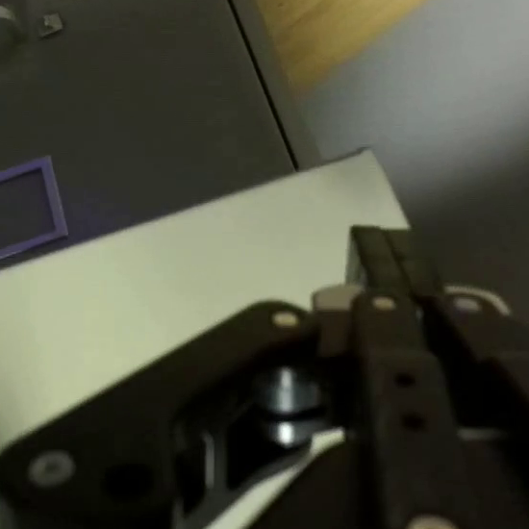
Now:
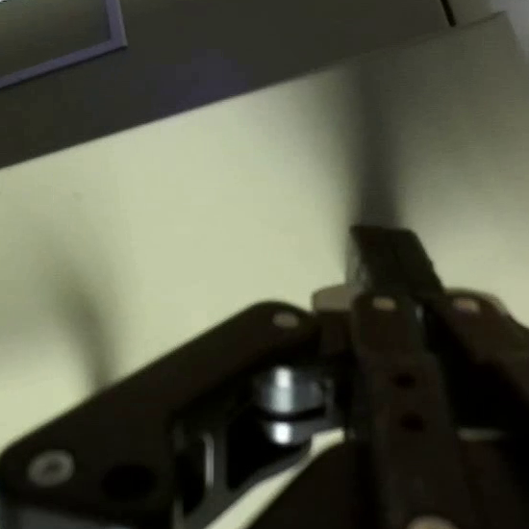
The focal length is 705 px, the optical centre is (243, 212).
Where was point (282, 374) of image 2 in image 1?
moved
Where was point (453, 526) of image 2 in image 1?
on the gripper
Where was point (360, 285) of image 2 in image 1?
on the gripper
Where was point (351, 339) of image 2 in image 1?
on the gripper
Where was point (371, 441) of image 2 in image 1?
on the gripper
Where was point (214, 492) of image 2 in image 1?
on the gripper
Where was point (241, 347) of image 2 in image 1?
on the gripper
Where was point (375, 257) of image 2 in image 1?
on the gripper
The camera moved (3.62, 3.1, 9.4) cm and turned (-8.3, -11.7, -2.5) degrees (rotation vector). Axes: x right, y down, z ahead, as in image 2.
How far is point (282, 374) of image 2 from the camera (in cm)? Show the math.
Same point in image 1: it moved, so can't triangulate
Estimated depth ≈ 11.6 cm
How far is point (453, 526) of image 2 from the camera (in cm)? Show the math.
Same point in image 1: it moves with the camera, so can't triangulate
Estimated depth ≈ 7.0 cm
